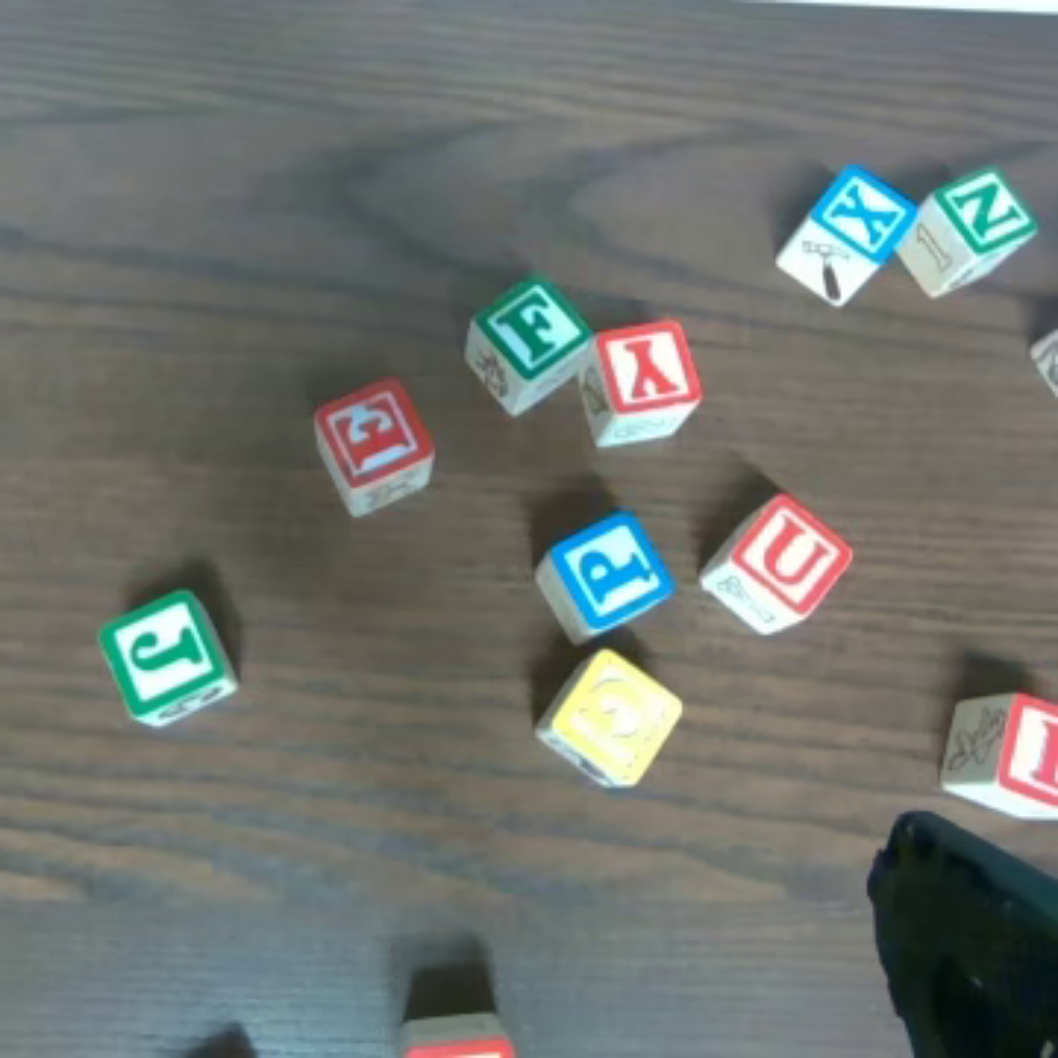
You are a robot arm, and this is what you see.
Across, is the green-edged cube at pixel (174, 674) bigger than 7.5 cm? Answer yes or no. Answer: No.
Is the yellow cube at pixel (612, 718)'s width bigger than 1 cm? Answer yes or no. Answer: Yes.
I want to know how far the green-edged cube at pixel (174, 674) is from the camera. Answer: 28.2 cm.
